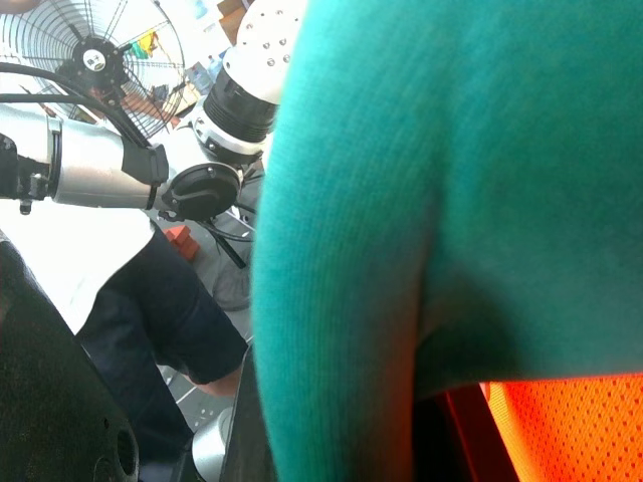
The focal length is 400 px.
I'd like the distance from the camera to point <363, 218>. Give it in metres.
Its depth is about 0.049 m.
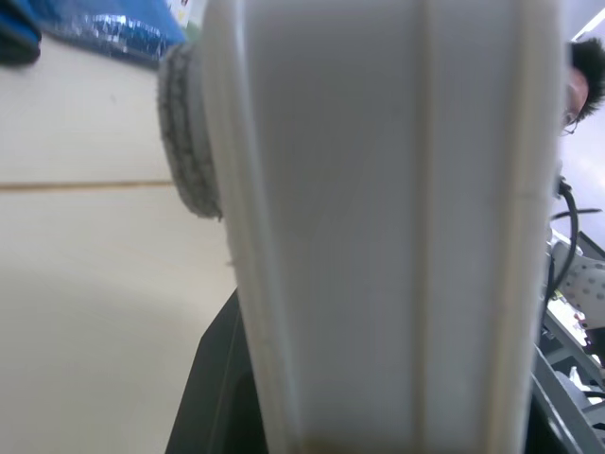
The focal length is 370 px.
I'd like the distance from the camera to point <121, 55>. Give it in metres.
Its depth is about 0.367 m.
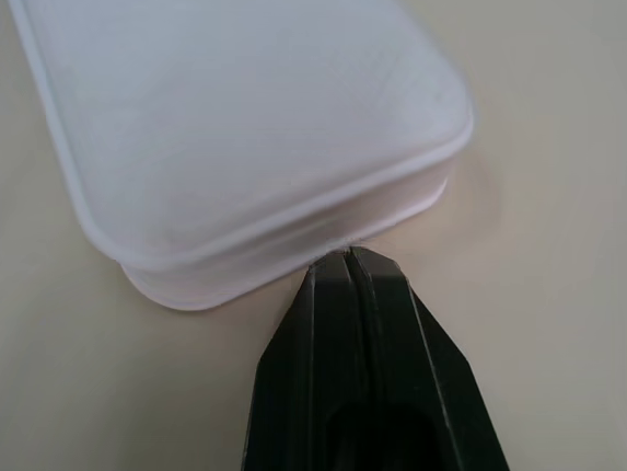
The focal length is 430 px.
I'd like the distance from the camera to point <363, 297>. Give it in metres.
Its depth is about 0.069 m.
